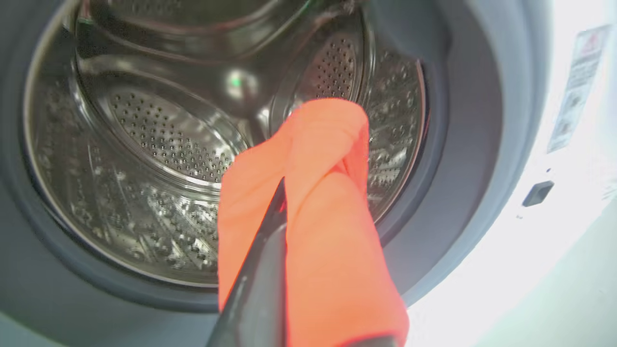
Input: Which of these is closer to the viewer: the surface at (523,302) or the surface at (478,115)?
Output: The surface at (478,115).
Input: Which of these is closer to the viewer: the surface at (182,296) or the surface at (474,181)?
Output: The surface at (474,181).
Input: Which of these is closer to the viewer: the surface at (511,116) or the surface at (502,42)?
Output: The surface at (502,42).
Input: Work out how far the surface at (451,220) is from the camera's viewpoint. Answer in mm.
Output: Approx. 213 millimetres.
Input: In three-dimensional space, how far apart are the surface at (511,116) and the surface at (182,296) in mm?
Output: Approx. 295 millimetres.
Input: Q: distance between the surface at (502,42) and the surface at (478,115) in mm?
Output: Approx. 67 millimetres.
